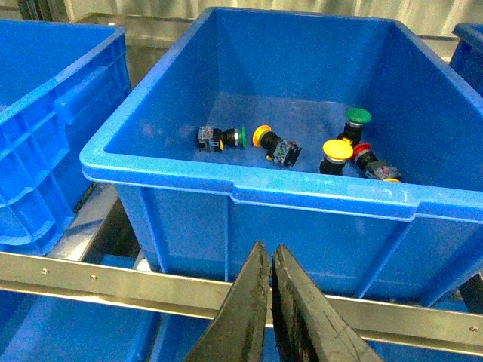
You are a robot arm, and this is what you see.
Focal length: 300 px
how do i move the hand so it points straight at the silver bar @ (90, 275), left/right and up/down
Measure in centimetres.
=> 16.4 centimetres to the left and 16.5 centimetres down
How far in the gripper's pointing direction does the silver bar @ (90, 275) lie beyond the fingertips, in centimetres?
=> 14.3 centimetres
